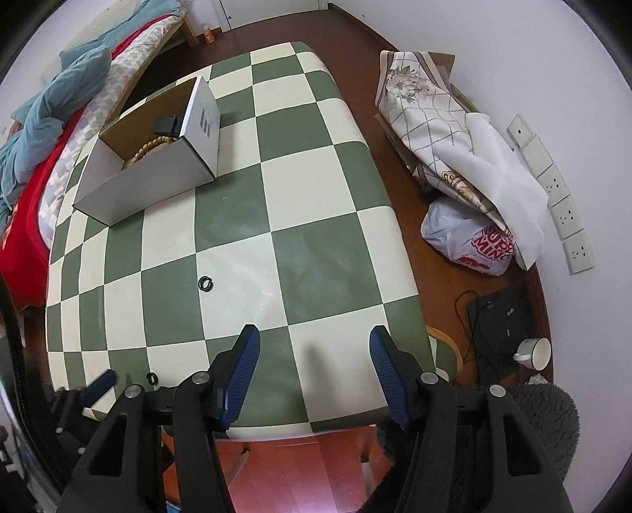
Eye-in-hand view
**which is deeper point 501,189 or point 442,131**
point 442,131

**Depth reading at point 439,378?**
roughly 71 millimeters

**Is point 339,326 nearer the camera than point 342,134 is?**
yes

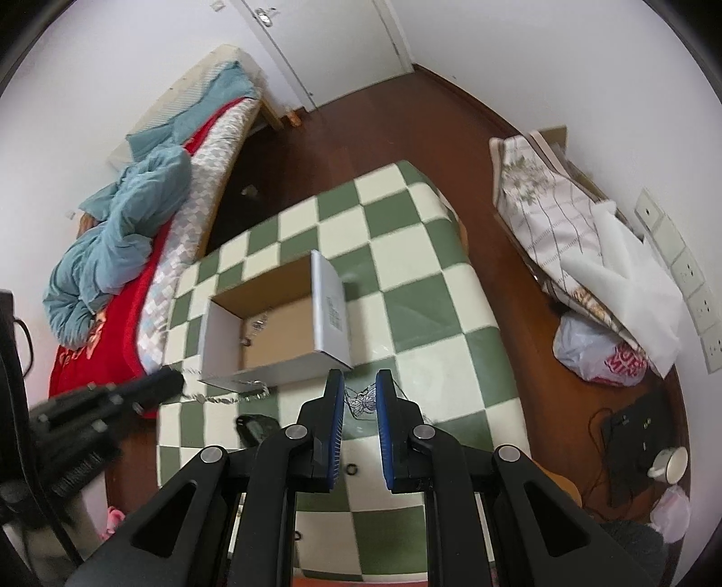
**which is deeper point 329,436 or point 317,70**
point 317,70

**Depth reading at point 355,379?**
roughly 296 millimeters

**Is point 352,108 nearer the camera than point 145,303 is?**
no

